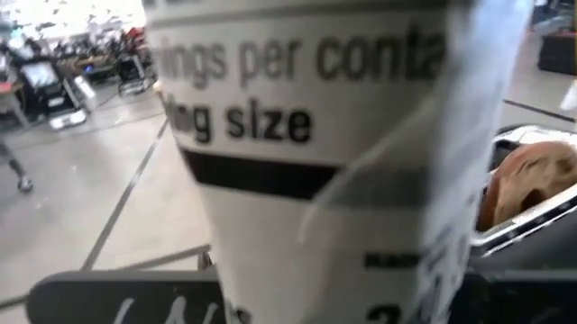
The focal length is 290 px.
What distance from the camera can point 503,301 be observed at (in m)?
0.04

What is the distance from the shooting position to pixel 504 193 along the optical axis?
243 millimetres

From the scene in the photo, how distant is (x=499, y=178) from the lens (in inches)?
10.35

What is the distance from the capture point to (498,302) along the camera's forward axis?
0.120 feet

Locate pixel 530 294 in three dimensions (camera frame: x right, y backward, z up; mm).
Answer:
(30, -36, -16)

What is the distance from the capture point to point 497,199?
0.24m

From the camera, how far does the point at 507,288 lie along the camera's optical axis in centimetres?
3.7

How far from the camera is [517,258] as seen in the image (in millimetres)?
197

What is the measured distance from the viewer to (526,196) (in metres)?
0.24

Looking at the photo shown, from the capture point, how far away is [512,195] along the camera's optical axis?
240 mm
